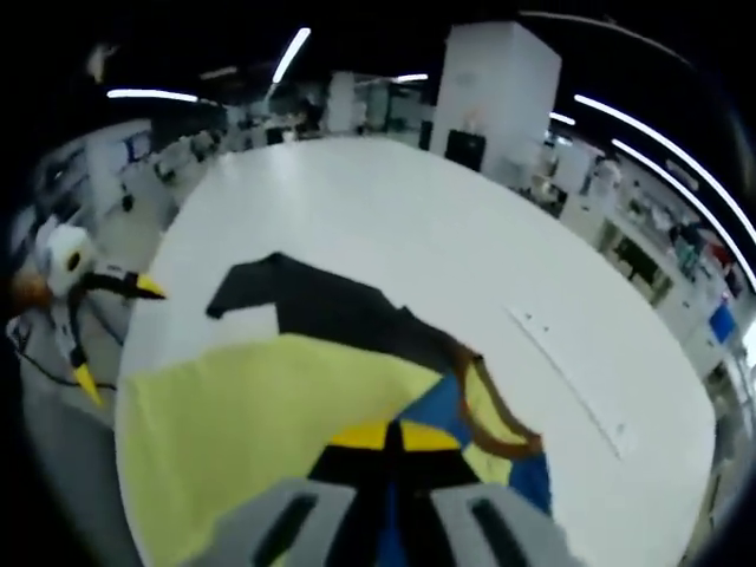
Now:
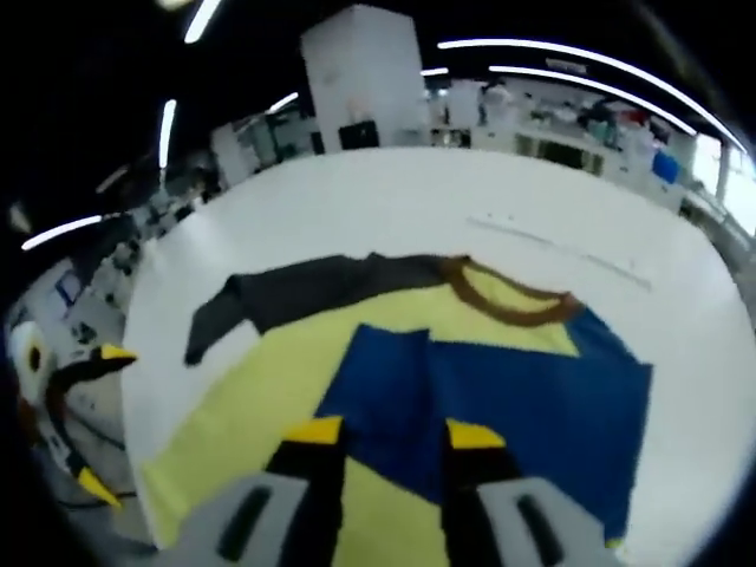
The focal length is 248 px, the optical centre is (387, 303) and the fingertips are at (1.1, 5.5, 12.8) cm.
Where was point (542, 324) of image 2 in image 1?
[497, 454]
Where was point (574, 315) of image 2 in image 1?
[528, 460]
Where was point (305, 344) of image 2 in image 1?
[308, 363]
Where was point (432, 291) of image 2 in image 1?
[431, 375]
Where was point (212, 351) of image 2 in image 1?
[232, 315]
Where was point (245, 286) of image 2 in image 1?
[285, 268]
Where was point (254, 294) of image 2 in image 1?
[288, 285]
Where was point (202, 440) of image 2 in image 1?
[193, 388]
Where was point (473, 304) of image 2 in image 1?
[457, 406]
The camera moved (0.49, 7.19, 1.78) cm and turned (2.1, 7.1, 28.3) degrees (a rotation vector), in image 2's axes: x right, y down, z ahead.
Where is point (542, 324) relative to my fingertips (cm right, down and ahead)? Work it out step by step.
In image 1: (497, 454)
Lens distortion: too large to triangulate
Depth by eye ~ 18.3 cm
Right of the camera ~ 13.4 cm
Down from the camera ~ 1.8 cm
From the fingertips = (right, down, depth) - fingertips = (13.4, 1.8, 18.3) - (1.1, 5.5, 12.8) = (12.3, -3.7, 5.5) cm
Between the fingers? no
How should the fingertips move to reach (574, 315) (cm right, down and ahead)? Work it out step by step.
In image 1: (528, 460)
Lens distortion: too large to triangulate
Depth by eye ~ 17.9 cm
Right of the camera ~ 17.1 cm
Down from the camera ~ 1.2 cm
From the fingertips = (right, down, depth) - fingertips = (17.1, 1.2, 17.9) - (1.1, 5.5, 12.8) = (16.0, -4.3, 5.1) cm
Between the fingers? no
